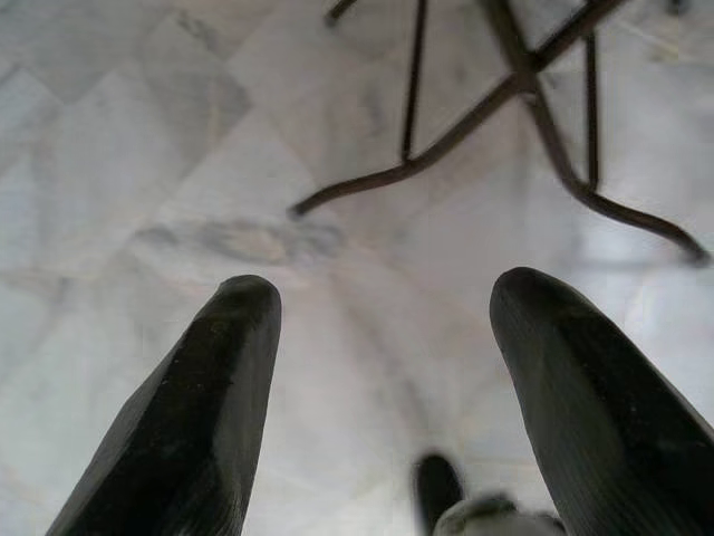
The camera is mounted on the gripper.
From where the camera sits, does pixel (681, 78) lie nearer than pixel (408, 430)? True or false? False
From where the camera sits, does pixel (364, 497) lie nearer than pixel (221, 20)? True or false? True
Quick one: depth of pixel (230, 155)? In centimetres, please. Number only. 82.5
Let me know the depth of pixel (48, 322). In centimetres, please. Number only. 80.1
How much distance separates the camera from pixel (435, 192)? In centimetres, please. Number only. 74.4
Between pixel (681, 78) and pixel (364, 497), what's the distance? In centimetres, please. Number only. 87.5
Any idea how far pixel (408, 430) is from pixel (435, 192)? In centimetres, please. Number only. 37.1
